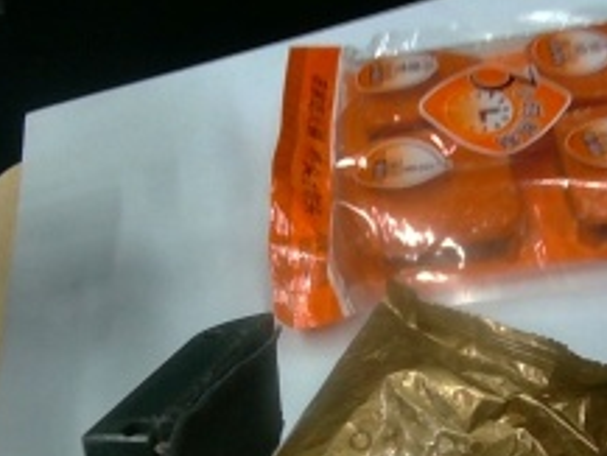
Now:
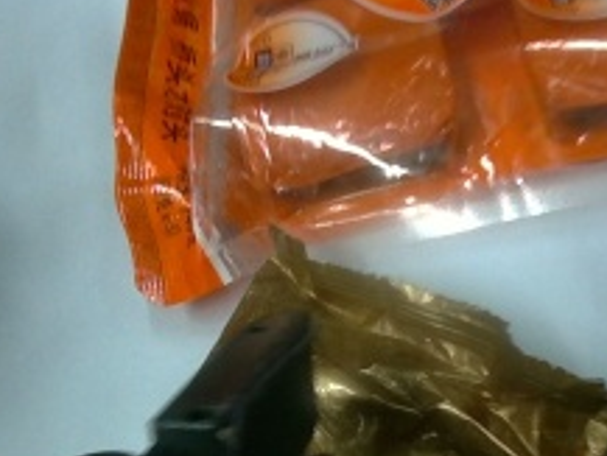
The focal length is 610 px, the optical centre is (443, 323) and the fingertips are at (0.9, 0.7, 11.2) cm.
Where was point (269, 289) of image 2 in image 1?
[387, 319]
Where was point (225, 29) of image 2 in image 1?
[340, 143]
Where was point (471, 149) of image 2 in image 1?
[527, 243]
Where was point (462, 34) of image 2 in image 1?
[524, 167]
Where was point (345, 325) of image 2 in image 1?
[441, 348]
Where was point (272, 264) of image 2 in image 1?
[384, 304]
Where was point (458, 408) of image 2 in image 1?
[531, 397]
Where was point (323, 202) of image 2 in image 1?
[420, 268]
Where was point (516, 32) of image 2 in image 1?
[561, 169]
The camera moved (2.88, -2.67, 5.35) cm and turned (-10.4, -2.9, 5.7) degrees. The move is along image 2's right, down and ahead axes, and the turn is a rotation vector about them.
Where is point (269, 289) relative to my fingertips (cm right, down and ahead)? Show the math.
Same point in image 1: (387, 319)
Lens distortion: small
With the camera's turn undone = (387, 319) rotated by (10.4, 2.9, -5.7) degrees = (412, 211)
Disparity in x = 412 - 269 = 143 px
Pixels from centre = 412 - 443 = -31 px
Depth = (focal length * move right - pixels from centre * move ahead) / disparity = (610 * 2.88 - (-31) * 5.35) / 143 = (1756.8 - (-165.85)) / 143 = 1922.65 / 143 = 13.4 cm
Right of the camera = (x - centre x) * depth / focal length = (269 - 443) * 13.4 / 610 = -3.8 cm
Down from the camera = (y - centre y) * depth / focal length = (289 - 323) * 13.4 / 610 = -0.7 cm
Offset = (right, down, depth) - fingertips = (-3.8, -0.7, 13.4) - (0.9, 0.7, 11.2) = (-4.7, -1.4, 2.2) cm
Would closing now pinch that exact spot? no
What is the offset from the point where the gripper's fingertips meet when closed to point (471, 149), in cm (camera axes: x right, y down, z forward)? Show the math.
Same point in image 1: (527, 243)
Lens distortion: small
With the camera's turn undone = (527, 243) rotated by (10.4, 2.9, -5.7) degrees = (549, 115)
Disparity in x = 549 - 471 = 78 px
Pixels from centre = 549 - 443 = 106 px
Depth = (focal length * move right - pixels from centre * move ahead) / disparity = (610 * 2.88 - 106 * 5.35) / 78 = (1756.8 - 567.1) / 78 = 1189.7 / 78 = 15.3 cm
Right of the camera = (x - centre x) * depth / focal length = (471 - 443) * 15.3 / 610 = 0.7 cm
Down from the camera = (y - centre y) * depth / focal length = (149 - 323) * 15.3 / 610 = -4.4 cm
Offset = (right, down, depth) - fingertips = (0.7, -4.4, 15.3) - (0.9, 0.7, 11.2) = (-0.2, -5.1, 4.1) cm
Would closing now pinch that exact spot? no
